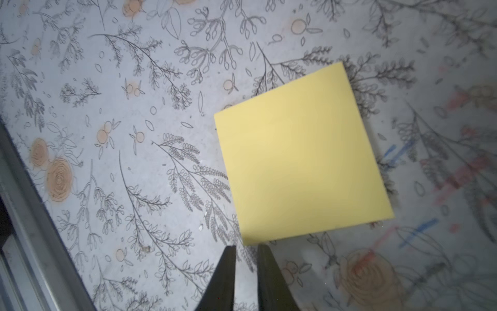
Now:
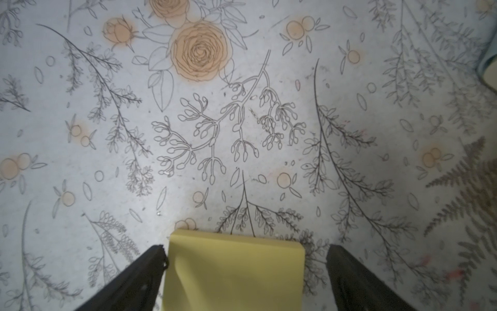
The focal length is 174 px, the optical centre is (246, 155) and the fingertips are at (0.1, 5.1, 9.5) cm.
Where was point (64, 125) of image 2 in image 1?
[122, 89]
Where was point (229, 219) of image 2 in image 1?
[261, 88]
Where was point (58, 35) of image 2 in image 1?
[100, 35]
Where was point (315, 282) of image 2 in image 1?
[371, 100]
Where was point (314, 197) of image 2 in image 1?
[336, 22]
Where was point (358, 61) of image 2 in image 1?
out of view
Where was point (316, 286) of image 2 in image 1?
[375, 104]
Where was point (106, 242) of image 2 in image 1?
[174, 154]
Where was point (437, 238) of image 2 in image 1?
out of view
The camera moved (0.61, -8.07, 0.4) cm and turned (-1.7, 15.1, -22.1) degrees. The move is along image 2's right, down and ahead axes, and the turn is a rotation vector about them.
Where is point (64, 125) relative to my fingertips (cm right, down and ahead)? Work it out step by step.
In image 1: (122, 89)
Lens distortion: small
Corrected for the turn = (122, 89) rotated by (1.7, -15.1, 22.1) degrees = (82, 2)
Shift in y = 2 - 125 = -123 px
Pixels from centre = 2 - 155 = -153 px
Depth = (focal length * move down - pixels from centre * move ahead) / shift = (174 * (-8.07) - (-153) * 0.4) / (-123) = (-1404.18 - (-61.2)) / (-123) = -1342.98 / (-123) = 10.9 cm
Right of the camera = (x - centre x) * depth / focal length = (64 - 246) * 10.9 / 174 = -11.4 cm
Down from the camera = (y - centre y) * depth / focal length = (125 - 155) * 10.9 / 174 = -1.9 cm
Offset = (right, down, depth) - fingertips = (-11.4, -1.9, 10.9) - (0.1, 5.1, 9.5) = (-11.5, -7.0, 1.4) cm
Would closing now pinch that exact spot? no
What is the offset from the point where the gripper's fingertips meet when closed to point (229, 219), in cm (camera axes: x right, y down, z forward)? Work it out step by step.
In image 1: (261, 88)
Lens distortion: small
Corrected for the turn = (261, 88) rotated by (1.7, -15.1, 22.1) degrees = (241, 85)
Shift in y = 85 - 219 = -134 px
Pixels from centre = 85 - 155 = -70 px
Depth = (focal length * move down - pixels from centre * move ahead) / shift = (174 * (-8.07) - (-70) * 0.4) / (-134) = (-1404.18 - (-28)) / (-134) = -1376.18 / (-134) = 10.3 cm
Right of the camera ~ -0.9 cm
Down from the camera ~ 3.5 cm
Offset = (right, down, depth) - fingertips = (-0.9, 3.5, 10.3) - (0.1, 5.1, 9.5) = (-1.0, -1.6, 0.8) cm
Would closing now pinch that exact spot? maybe
